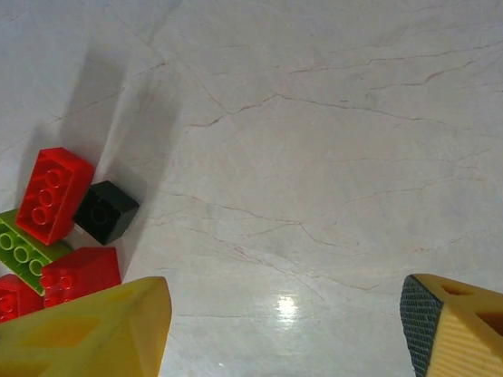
The location of the lime-green lego near (17,249): how do I move the red lego near (62,177) there, using the camera's left/right, up/down and forward/back?
A. 4.6 centimeters to the left; 5.6 centimeters up; 1.9 centimeters forward
B. 4.6 centimeters to the right; 5.6 centimeters up; 1.9 centimeters forward
C. 4.6 centimeters to the left; 5.6 centimeters down; 1.9 centimeters forward
D. 4.6 centimeters to the right; 5.6 centimeters down; 1.9 centimeters forward
C
Looking at this photo, which direction (right or left) should the gripper shift to line up with the small black plastic lego brick near (106,213)?
A. right
B. left
B
Can you tell me whether moving the gripper 30 centimeters forward would bring its fingertips beyond the small black plastic lego brick near (106,213)?
A. Yes
B. No
A
